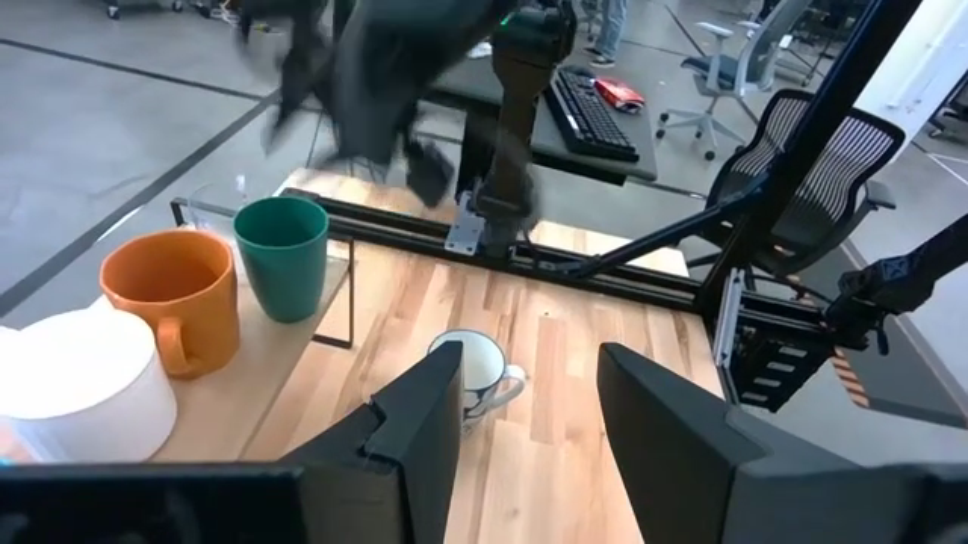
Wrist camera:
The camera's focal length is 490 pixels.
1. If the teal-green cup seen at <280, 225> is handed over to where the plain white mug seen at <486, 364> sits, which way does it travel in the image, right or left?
right
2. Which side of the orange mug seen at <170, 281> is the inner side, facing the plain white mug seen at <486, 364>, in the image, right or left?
right
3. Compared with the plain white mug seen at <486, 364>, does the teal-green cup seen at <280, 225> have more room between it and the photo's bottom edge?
yes
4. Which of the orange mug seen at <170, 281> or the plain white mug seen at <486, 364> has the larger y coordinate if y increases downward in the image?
the plain white mug
